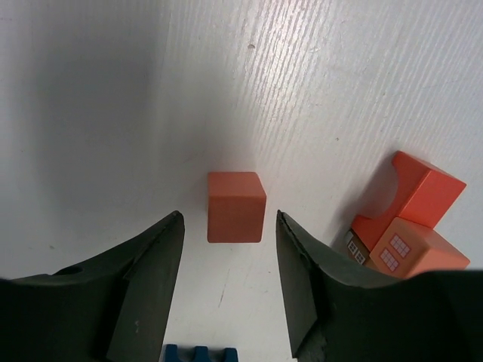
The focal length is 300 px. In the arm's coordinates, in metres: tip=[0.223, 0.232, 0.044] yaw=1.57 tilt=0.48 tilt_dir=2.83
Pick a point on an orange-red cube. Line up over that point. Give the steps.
Orange-red cube: at (237, 196)
Where the gripper would land: (229, 218)
Gap right in the image: about 0.004 m
Gap up in the image: about 0.012 m
Image right, in the arm's axes = (cos(yaw), sin(yaw)) = (cos(1.57), sin(1.57)) = (0.001, 1.000)
Image up, in the arm's axes = (-sin(yaw), cos(yaw)) = (-1.000, 0.001)
Move = gap right * image right + gap up * image up = 0.004 * (0.001, 1.000) + 0.012 * (-1.000, 0.001) = (-0.012, 0.004) m
Target = tip + move = (0.223, 0.232) + (-0.012, 0.004) = (0.211, 0.236) m
Length of the move = sqrt((-0.012)^2 + 0.004^2) = 0.013 m
Lined up before moving (within 0.02 m)? 0.013 < 0.02, so yes
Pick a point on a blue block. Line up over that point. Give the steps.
Blue block: at (171, 348)
Where the gripper would land: (229, 218)
Gap right in the image: about -0.044 m
Gap up in the image: about -0.141 m
Image right, in the arm's axes = (cos(yaw), sin(yaw)) = (cos(1.57), sin(1.57)) = (0.001, 1.000)
Image up, in the arm's axes = (-sin(yaw), cos(yaw)) = (-1.000, 0.001)
Move = gap right * image right + gap up * image up = -0.044 * (0.001, 1.000) + (-0.141) * (-1.000, 0.001) = (0.141, -0.044) m
Target = tip + move = (0.223, 0.232) + (0.141, -0.044) = (0.364, 0.188) m
Length of the move = sqrt(0.141^2 + (-0.044)^2) = 0.148 m
Lined up before moving (within 0.02 m)? 0.148 >= 0.02, so no
